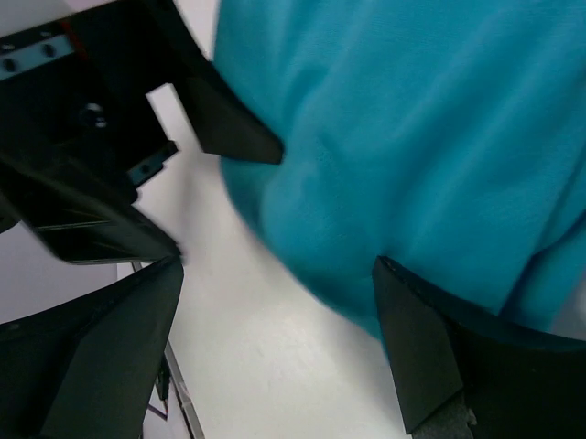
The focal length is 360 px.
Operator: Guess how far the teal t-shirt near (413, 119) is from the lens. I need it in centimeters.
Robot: 12.2 centimeters
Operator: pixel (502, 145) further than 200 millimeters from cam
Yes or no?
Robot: no
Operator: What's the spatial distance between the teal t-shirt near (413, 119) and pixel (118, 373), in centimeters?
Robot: 11.9 centimeters
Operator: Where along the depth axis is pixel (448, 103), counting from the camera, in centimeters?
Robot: 11.1 centimeters
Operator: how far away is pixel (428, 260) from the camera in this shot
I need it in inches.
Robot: 4.9 inches
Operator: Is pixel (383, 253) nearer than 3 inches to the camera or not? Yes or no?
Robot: no
